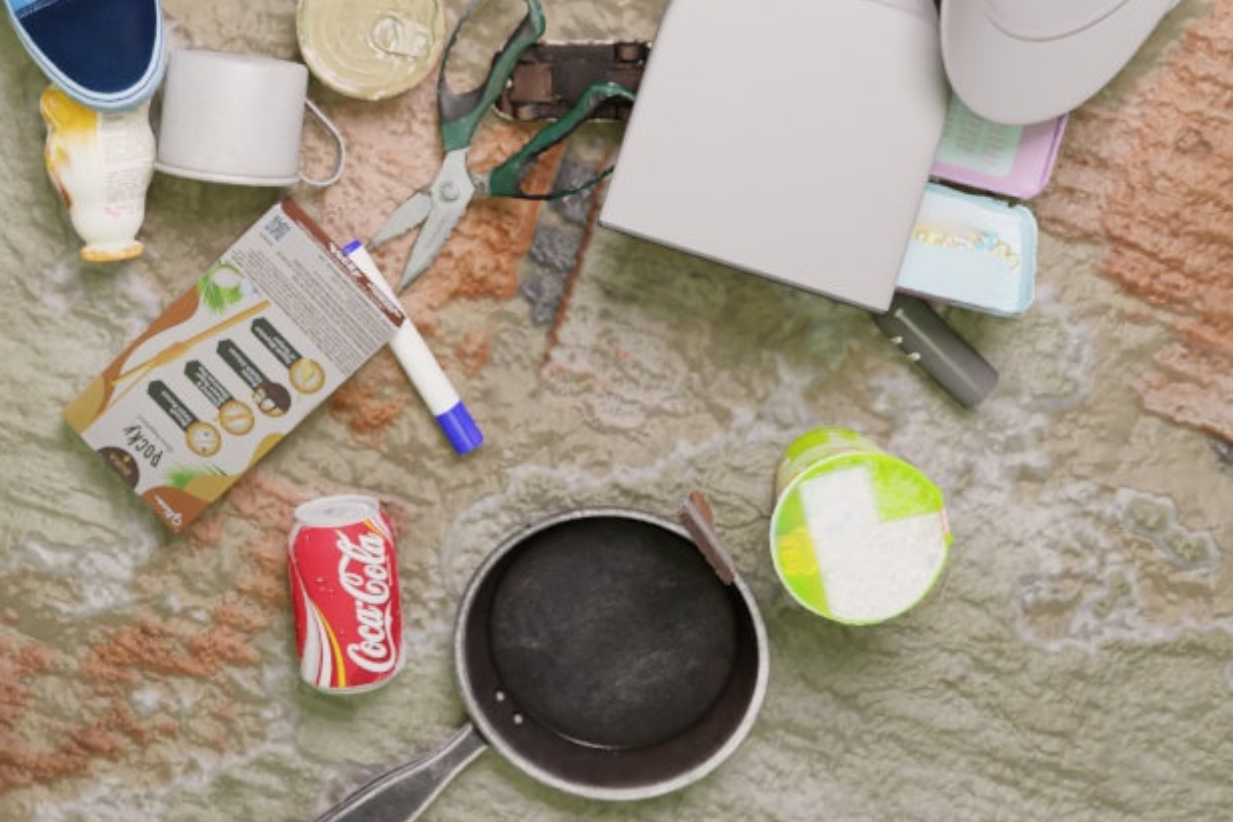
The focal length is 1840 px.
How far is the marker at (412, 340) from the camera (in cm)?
109.7
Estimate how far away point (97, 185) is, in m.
1.03
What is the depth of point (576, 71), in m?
1.05
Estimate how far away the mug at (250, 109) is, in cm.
105.7
